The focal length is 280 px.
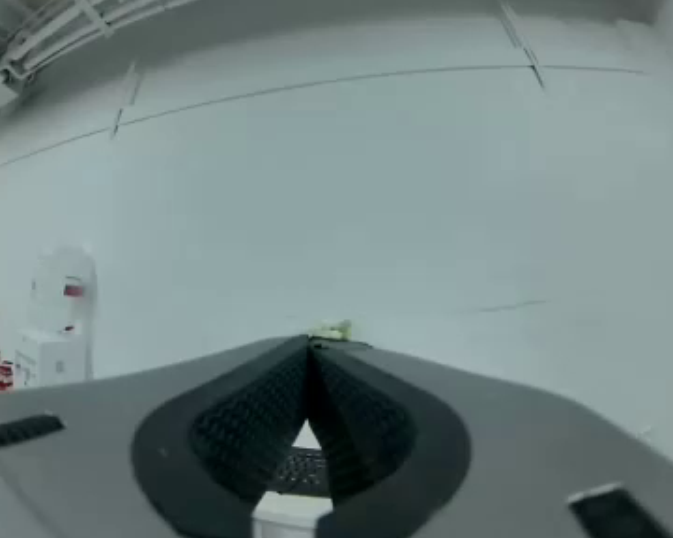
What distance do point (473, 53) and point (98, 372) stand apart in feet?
8.557

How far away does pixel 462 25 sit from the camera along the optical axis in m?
1.174

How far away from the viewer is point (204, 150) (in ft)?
4.144

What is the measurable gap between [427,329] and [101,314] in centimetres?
155.6

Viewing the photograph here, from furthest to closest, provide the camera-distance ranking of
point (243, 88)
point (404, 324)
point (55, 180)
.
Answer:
point (55, 180) > point (243, 88) > point (404, 324)

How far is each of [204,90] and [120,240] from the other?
0.993 meters

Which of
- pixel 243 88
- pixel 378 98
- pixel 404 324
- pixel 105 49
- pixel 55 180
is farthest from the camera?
pixel 105 49

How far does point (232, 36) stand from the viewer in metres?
1.363

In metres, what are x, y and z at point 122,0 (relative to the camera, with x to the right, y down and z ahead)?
(-1.387, -1.649, 0.973)

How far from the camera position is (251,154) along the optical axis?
1222 mm

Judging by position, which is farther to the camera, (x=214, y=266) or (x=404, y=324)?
(x=214, y=266)

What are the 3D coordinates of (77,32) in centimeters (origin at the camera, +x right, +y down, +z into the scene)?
(-182.8, -154.0, 103.2)

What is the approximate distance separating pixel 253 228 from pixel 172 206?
47.7 cm

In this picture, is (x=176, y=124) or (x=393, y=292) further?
(x=176, y=124)

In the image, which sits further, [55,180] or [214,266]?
[55,180]

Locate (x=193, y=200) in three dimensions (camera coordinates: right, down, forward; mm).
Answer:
(-694, -308, 1236)

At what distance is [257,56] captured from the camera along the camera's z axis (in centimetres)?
130.7

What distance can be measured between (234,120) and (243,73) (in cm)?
34.7

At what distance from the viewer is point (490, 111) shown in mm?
1105

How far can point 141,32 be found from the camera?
1522mm

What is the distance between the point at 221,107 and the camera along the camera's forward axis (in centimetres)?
128.2

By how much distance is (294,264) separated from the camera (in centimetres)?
114.4

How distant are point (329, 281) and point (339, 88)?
3.072ft
